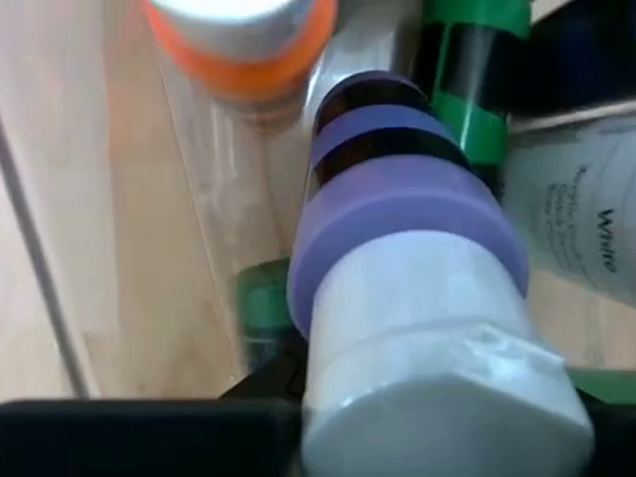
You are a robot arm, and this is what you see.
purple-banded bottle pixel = (403, 227)
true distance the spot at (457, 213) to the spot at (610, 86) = 7.3 cm.
